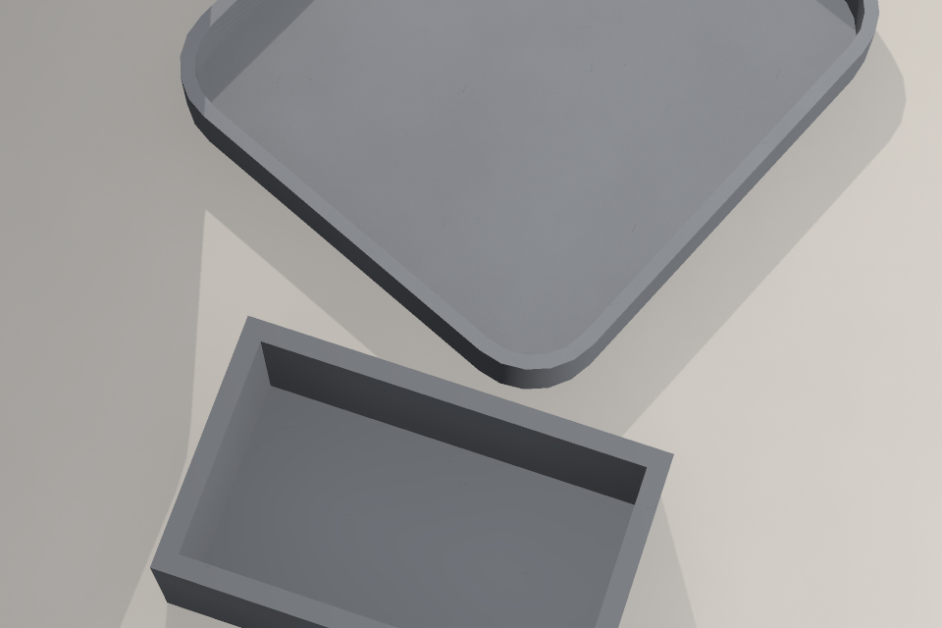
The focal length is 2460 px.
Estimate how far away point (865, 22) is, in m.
0.841
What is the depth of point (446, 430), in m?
0.796
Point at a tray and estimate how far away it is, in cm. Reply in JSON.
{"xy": [398, 501], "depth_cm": 80.3}
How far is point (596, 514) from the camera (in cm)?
80.3
